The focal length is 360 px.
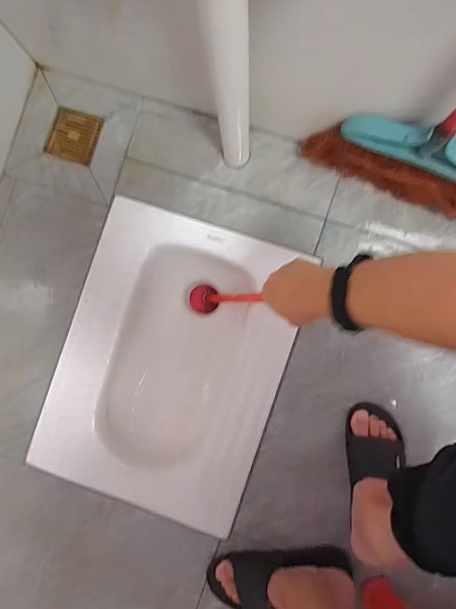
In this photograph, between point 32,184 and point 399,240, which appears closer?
point 399,240

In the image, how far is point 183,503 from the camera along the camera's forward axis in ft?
2.224

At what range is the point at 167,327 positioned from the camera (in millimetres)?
807

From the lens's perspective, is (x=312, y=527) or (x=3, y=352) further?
(x=3, y=352)

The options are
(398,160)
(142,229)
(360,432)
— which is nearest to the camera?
(398,160)

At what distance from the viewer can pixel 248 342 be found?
27.72 inches

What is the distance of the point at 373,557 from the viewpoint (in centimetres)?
53.7

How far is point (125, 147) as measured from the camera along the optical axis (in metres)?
0.714

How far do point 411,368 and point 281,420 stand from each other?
0.254m

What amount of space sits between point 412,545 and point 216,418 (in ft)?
1.205

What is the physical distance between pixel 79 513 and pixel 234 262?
558 millimetres

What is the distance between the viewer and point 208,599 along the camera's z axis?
0.664m

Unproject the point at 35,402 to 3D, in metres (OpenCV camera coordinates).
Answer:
(-0.372, 0.190, 0.703)

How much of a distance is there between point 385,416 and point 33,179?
2.671ft

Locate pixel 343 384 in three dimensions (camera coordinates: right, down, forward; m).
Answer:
(0.211, 0.146, 0.664)

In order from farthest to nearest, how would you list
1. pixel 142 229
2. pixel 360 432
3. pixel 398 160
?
1. pixel 142 229
2. pixel 360 432
3. pixel 398 160

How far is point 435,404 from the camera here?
25.33 inches

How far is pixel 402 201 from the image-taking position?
65.9cm

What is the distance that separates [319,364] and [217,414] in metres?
0.214

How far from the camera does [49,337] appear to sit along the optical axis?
0.706m

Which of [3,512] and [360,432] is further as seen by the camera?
[3,512]

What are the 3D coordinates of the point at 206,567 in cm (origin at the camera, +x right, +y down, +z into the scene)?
(-4.0, 48.3, 66.9)

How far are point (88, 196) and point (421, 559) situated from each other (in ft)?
2.509
